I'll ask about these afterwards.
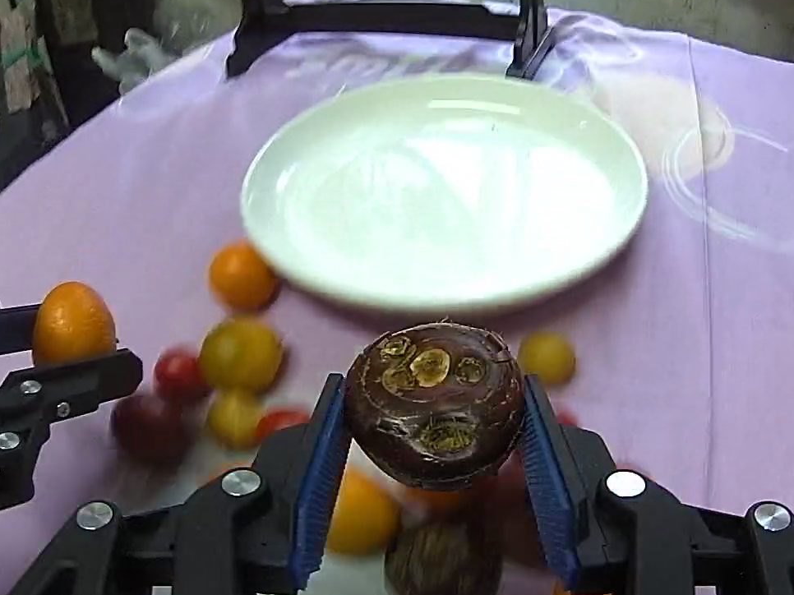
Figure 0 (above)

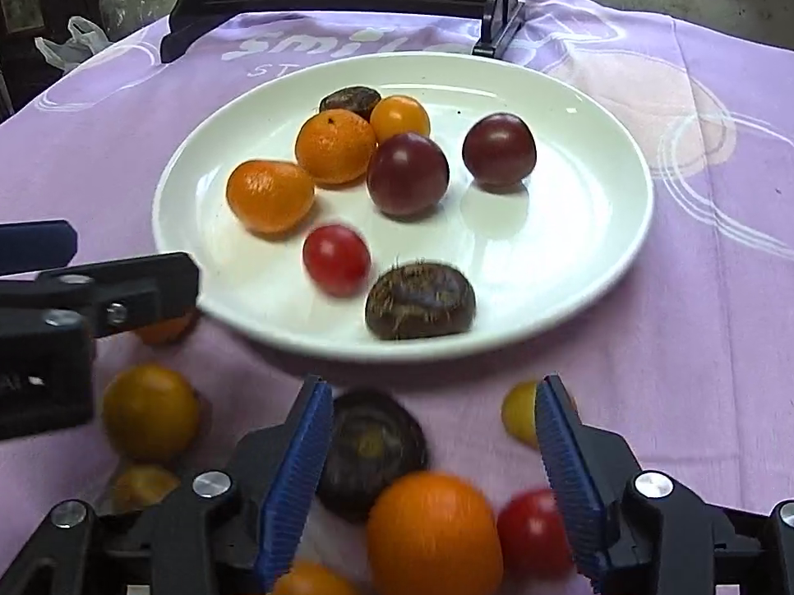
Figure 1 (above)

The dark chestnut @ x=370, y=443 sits 15.7 cm from the camera.
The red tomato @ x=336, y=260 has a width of 2.7 cm.
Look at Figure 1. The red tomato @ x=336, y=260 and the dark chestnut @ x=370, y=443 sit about 7.7 cm from each other.
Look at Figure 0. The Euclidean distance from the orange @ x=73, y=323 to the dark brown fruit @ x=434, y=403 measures 13.2 cm.
